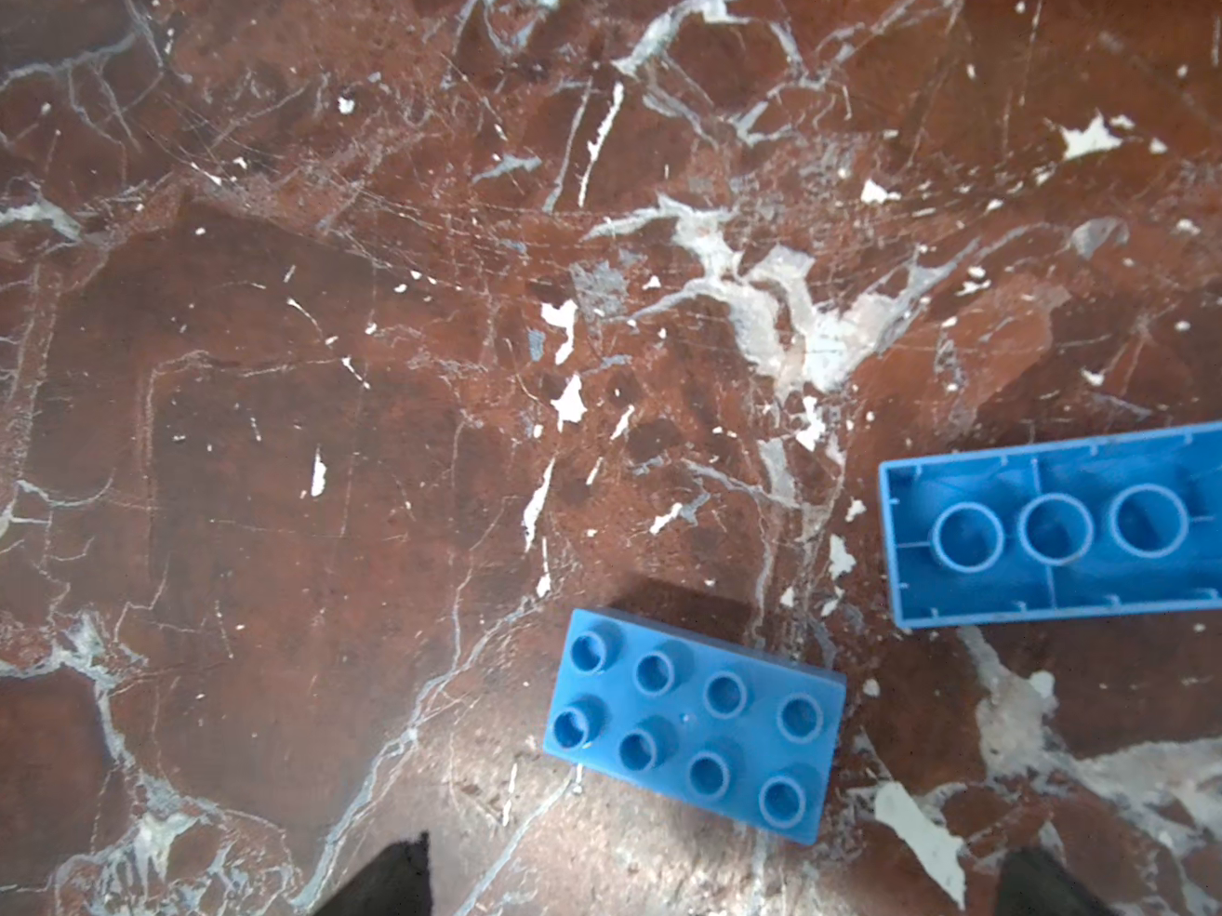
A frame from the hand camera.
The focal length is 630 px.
Would pulling the stud-up blue lego near (696,735) toward the upside-down blue lego near (1072,523) mean dragging it to the left in the image?

No.

Working rightmost-first in the camera view, which should be grasped before the other, the upside-down blue lego near (1072,523) or the stud-up blue lego near (696,735)?

The upside-down blue lego.

